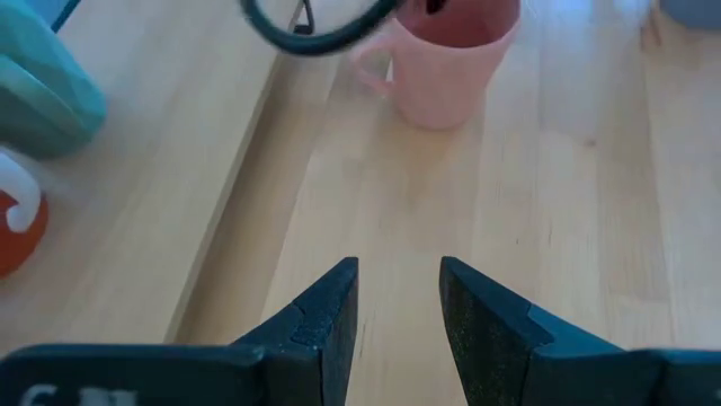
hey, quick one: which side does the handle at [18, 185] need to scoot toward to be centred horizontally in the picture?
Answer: right
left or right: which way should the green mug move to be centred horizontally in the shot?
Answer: right
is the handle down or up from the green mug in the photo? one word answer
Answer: down
